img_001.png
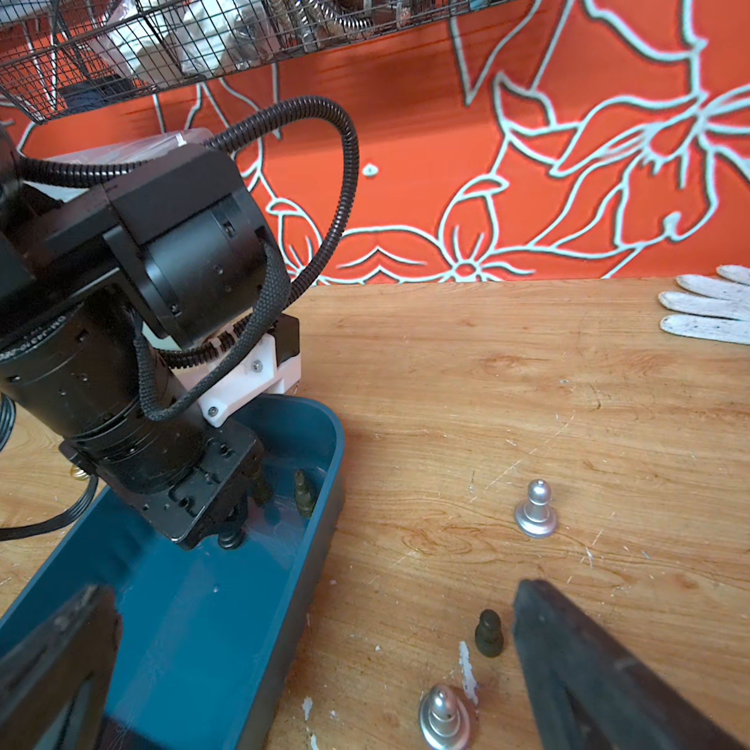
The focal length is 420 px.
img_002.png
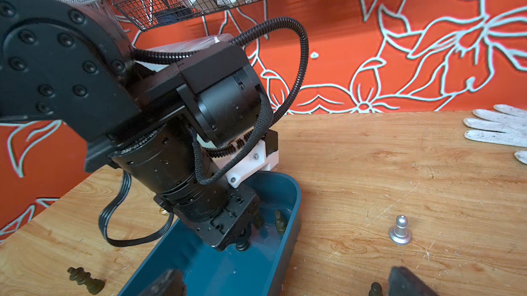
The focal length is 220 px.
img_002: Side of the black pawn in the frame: right.
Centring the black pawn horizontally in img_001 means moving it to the left.
